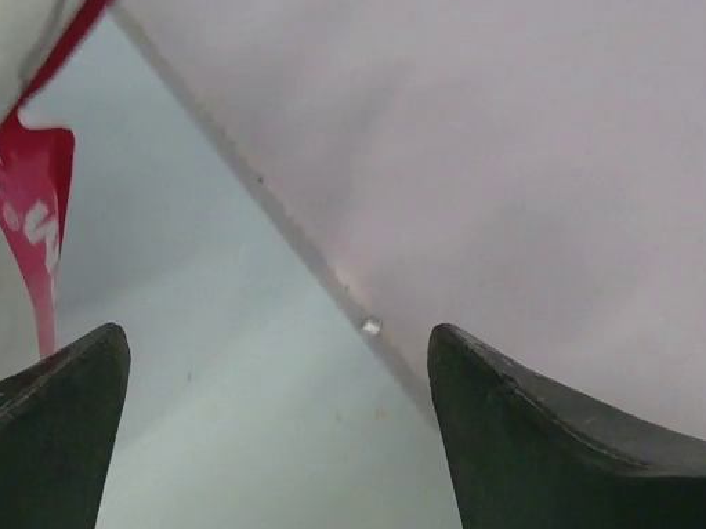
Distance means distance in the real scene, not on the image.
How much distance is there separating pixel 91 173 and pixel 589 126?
29.4cm

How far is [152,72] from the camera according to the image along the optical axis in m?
0.458

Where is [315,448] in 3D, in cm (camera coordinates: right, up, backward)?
(-2.3, -10.8, -34.9)

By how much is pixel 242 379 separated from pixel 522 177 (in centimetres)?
19.4

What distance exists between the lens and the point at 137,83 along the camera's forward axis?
0.443 m

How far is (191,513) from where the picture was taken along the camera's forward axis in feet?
0.960

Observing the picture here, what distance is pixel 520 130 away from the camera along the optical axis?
32.2cm

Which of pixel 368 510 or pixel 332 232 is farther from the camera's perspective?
pixel 332 232

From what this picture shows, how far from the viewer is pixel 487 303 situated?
37.2cm

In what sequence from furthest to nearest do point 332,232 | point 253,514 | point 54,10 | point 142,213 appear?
1. point 332,232
2. point 142,213
3. point 253,514
4. point 54,10

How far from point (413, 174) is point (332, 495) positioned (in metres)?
0.195

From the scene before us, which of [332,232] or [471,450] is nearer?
[471,450]

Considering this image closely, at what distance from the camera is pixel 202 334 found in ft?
1.153

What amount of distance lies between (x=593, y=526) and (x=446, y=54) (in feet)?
0.967

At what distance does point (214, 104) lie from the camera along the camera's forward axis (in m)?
0.458

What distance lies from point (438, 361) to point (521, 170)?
0.695 ft

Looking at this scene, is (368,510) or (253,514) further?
(368,510)

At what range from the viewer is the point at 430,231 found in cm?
37.8

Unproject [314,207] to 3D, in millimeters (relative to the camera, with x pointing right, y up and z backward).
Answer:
(-29, 41, -430)

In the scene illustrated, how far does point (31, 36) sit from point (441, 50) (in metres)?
0.256

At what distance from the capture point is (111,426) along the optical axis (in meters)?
0.132

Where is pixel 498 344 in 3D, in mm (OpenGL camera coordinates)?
(87, -49, -378)

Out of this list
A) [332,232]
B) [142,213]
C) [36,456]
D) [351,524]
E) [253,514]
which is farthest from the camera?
[332,232]
